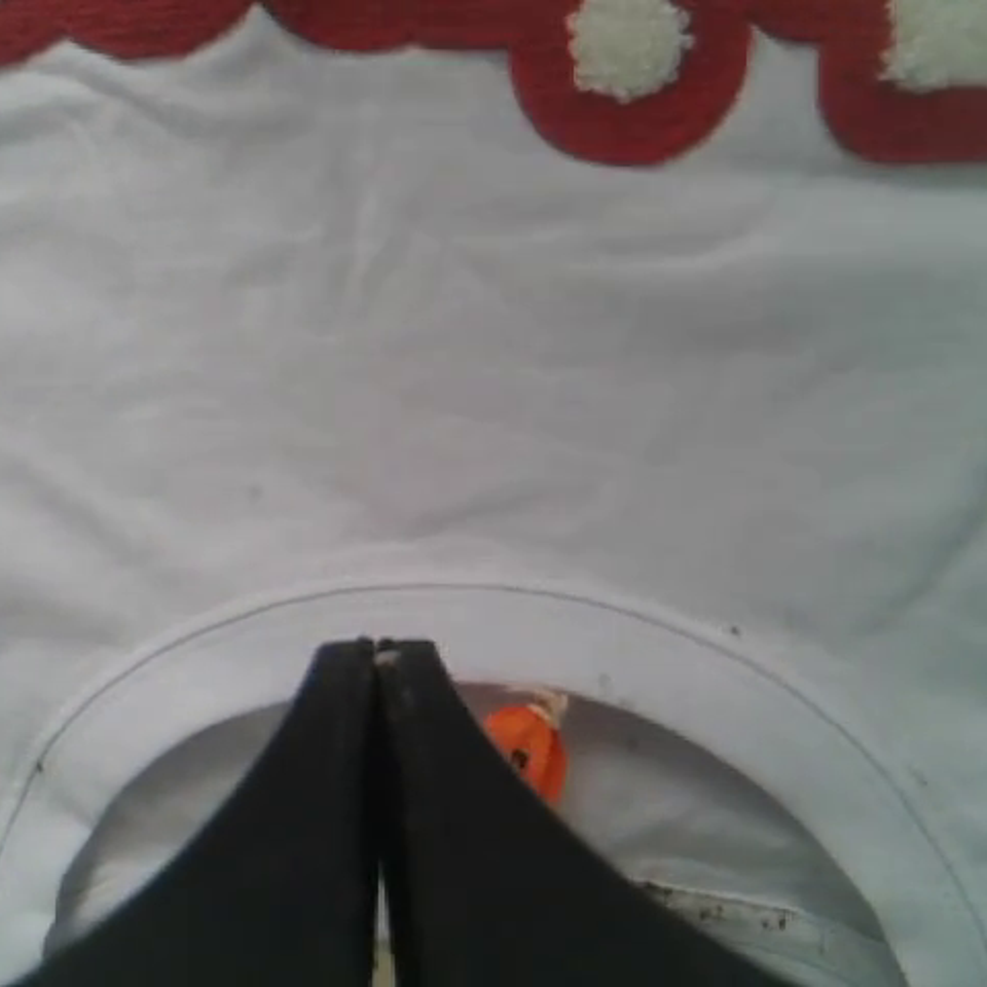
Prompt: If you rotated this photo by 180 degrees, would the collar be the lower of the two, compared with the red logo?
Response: no

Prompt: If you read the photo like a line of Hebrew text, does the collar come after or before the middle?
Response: before

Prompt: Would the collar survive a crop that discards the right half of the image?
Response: no

